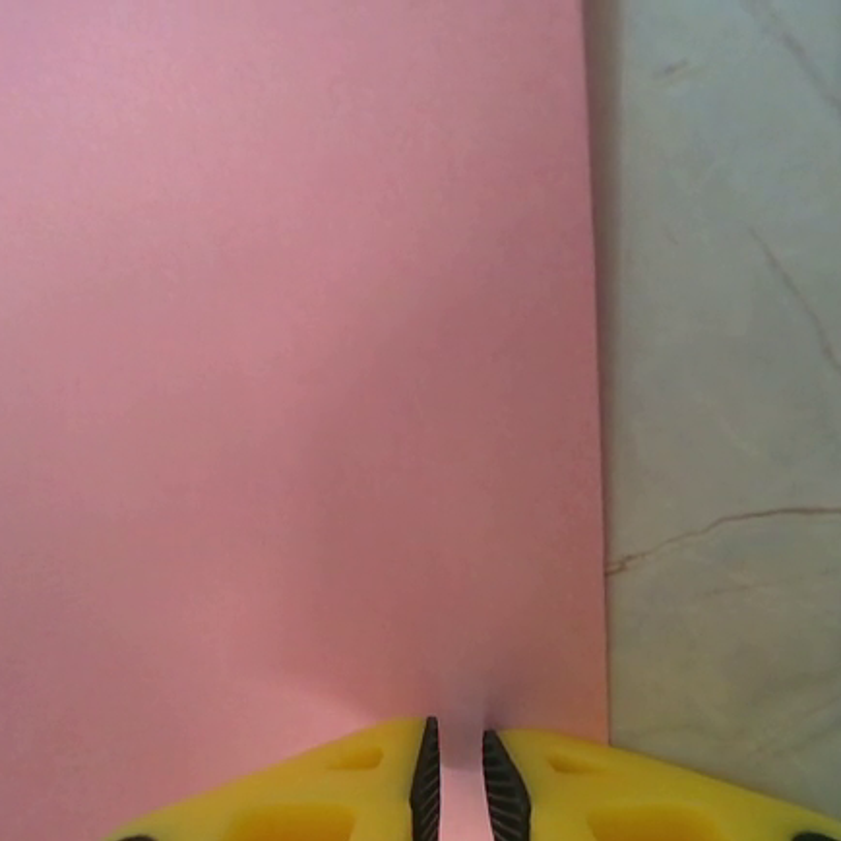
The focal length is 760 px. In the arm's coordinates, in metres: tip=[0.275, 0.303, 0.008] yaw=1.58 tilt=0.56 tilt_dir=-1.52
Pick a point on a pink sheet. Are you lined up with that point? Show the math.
Pink sheet: at (225, 280)
Where the gripper would land: (472, 754)
Offset right in the picture ≈ -0.030 m
Offset up in the picture ≈ 0.055 m
Picture right, in the arm's axes = (cos(yaw), sin(yaw)) = (cos(1.58), sin(1.58)) = (-0.009, 1.000)
Picture up, in the arm's axes = (-sin(yaw), cos(yaw)) = (-1.000, -0.009)
Move = offset right · picture right + offset up · picture up = -0.030 · (-0.009, 1.000) + 0.055 · (-1.000, -0.009) = (-0.055, -0.030) m
Goal = tip + move = (0.275, 0.303) + (-0.055, -0.030) = (0.220, 0.273) m
Distance to move = √((-0.055)² + (-0.030)²) = 0.063 m
Lined up (within 0.02 m)? 0.063 ≥ 0.02, so no
